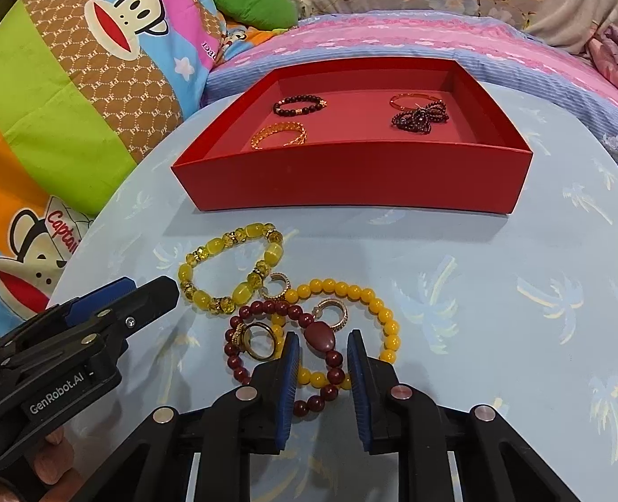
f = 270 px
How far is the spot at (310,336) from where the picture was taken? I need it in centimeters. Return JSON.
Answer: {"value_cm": 12.6}
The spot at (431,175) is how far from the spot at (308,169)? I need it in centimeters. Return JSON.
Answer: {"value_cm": 7.2}
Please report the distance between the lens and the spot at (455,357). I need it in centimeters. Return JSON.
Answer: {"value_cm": 10.9}
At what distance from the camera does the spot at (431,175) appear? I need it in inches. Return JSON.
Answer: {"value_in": 5.6}
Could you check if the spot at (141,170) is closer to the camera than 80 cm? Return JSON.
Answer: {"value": true}
